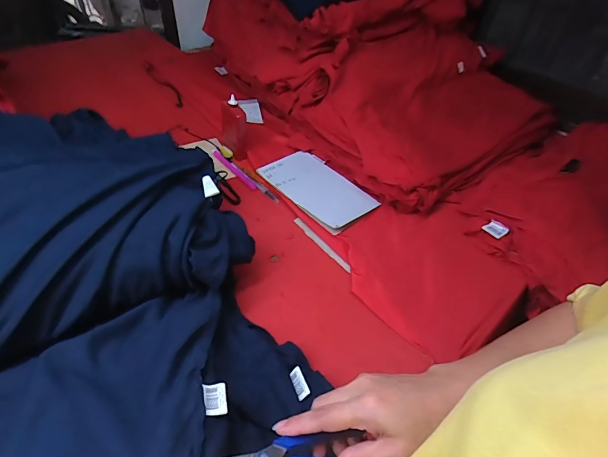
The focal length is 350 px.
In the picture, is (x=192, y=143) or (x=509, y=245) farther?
(x=192, y=143)

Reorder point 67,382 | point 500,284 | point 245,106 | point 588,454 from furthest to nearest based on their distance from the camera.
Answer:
point 245,106, point 500,284, point 67,382, point 588,454

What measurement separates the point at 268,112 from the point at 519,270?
0.582 metres

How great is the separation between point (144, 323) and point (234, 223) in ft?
0.516

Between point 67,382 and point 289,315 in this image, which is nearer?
point 67,382

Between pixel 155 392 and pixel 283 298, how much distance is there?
213 millimetres

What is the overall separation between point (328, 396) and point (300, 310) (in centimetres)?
18.7

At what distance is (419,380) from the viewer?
0.311 m

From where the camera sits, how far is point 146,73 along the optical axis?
3.008ft

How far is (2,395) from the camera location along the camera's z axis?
34.9 cm

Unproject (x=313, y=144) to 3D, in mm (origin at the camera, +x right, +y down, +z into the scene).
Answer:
(20, -172, 727)

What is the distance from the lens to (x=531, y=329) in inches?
13.86

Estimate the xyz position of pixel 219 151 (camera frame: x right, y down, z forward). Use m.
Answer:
(-0.165, -0.150, 0.693)

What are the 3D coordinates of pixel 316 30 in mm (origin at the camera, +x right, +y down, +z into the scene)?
(24, -375, 671)

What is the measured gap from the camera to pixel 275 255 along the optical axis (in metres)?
0.549

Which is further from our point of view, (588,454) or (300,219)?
(300,219)

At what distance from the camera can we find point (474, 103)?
81.2cm

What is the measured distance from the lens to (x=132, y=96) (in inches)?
33.13

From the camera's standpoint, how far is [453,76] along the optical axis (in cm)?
80.7

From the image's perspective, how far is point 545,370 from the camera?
0.737 ft

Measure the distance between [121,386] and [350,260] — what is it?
0.337 meters

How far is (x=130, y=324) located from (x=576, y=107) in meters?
1.024

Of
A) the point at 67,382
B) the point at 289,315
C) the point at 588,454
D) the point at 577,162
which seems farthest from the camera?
the point at 577,162
